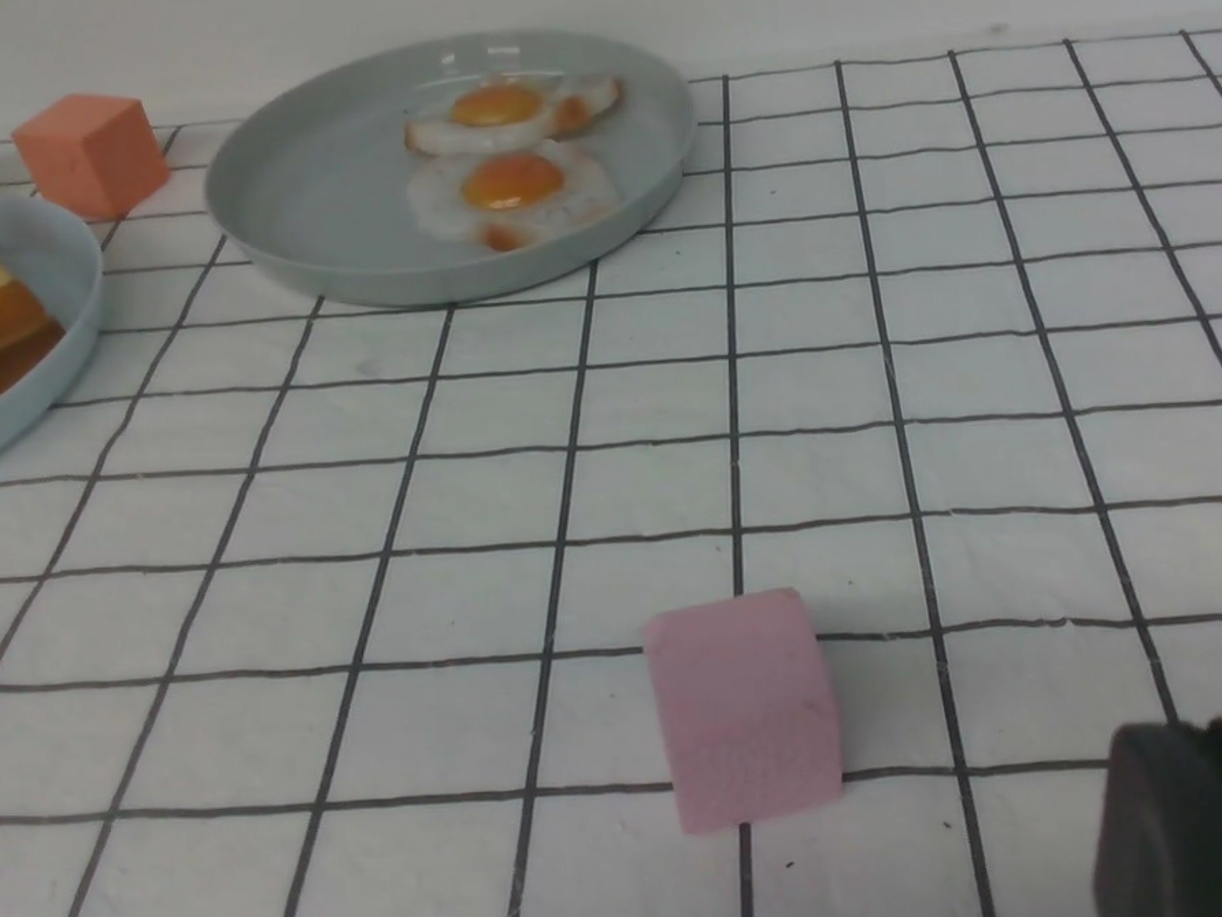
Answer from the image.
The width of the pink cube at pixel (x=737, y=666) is 4 cm.
